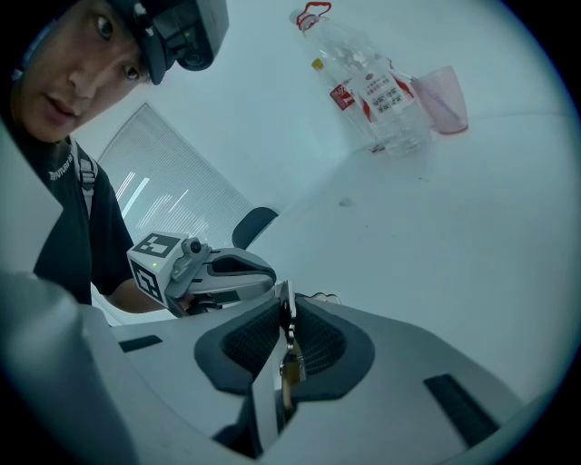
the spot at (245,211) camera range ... 122 centimetres
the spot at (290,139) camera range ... 48 centimetres
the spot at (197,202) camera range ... 107 centimetres
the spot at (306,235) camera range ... 24 centimetres
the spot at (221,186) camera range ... 111 centimetres
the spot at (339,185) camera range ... 29 centimetres
